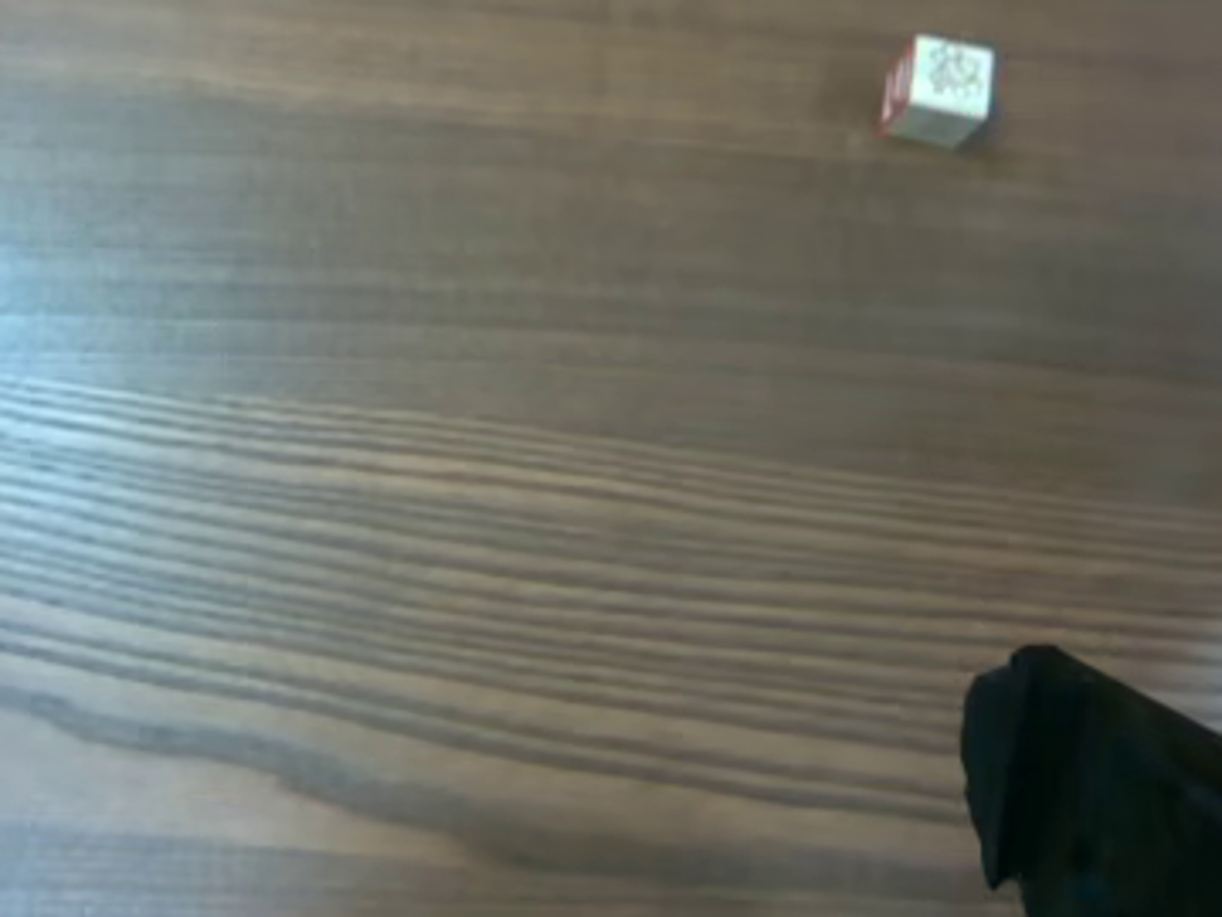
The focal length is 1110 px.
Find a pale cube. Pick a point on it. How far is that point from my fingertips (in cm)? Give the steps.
Where the fingertips would meet: at (456, 708), depth ≈ 9.5 cm
Pale cube: at (935, 110), depth ≈ 41.1 cm
Forward = object depth − fingertip depth = 41.1 − 9.5 = 31.6 cm
Right of the fingertips ≈ 17.6 cm
Down from the fingertips ≈ -11.1 cm
Total distance = √(forward² + right² + down²) = √(31.6² + 17.6² + (-11.1)²) = 37.8 cm
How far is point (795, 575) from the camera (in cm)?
39.4
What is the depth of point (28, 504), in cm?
39.4
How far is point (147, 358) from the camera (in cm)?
40.9
